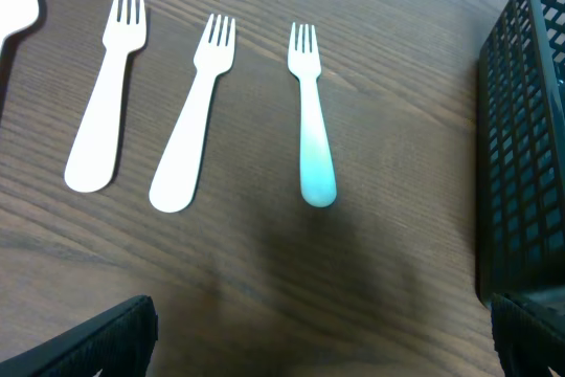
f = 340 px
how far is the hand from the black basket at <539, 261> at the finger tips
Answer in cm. 11.5
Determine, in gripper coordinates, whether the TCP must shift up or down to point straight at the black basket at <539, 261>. down
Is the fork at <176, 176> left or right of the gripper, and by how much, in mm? left by 89
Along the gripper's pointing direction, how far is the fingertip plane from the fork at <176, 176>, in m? 0.108
